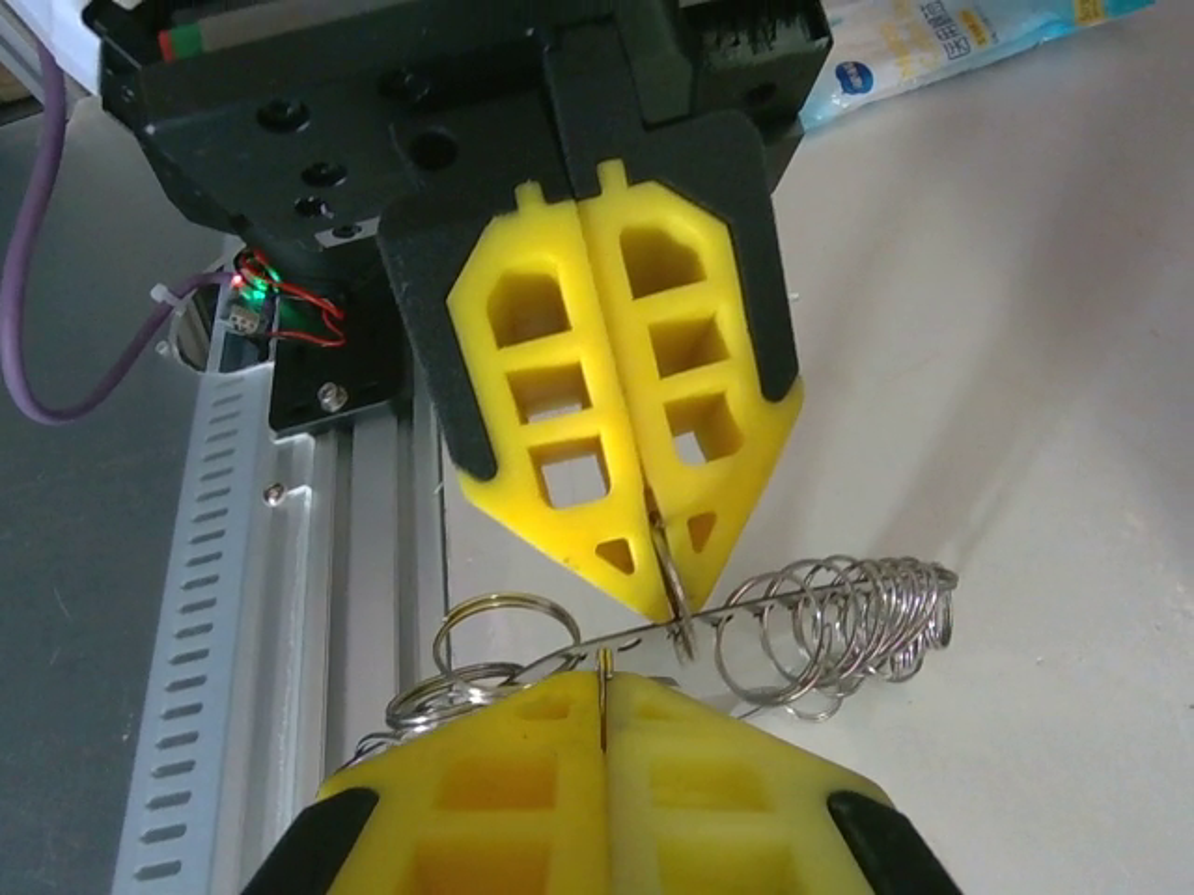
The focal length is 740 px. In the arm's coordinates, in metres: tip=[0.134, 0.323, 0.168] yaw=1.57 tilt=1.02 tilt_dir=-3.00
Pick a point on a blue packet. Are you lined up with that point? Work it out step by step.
Blue packet: at (898, 47)
Where the gripper would land if lowered vertically: (710, 813)
Offset right in the picture: about 0.118 m
Offset up in the picture: about 0.335 m
Picture right, in the arm's axes = (cos(yaw), sin(yaw)) = (cos(1.57), sin(1.57)) = (0.001, 1.000)
Picture up, in the arm's axes = (-sin(yaw), cos(yaw)) = (-1.000, 0.001)
Move = offset right * picture right + offset up * picture up = 0.118 * (0.001, 1.000) + 0.335 * (-1.000, 0.001) = (-0.335, 0.118) m
New position = tip + move = (0.134, 0.323) + (-0.335, 0.118) = (-0.201, 0.441) m
Length of the move = sqrt((-0.335)^2 + 0.118^2) = 0.355 m
Lined up (within 0.02 m)? 0.355 >= 0.02, so no
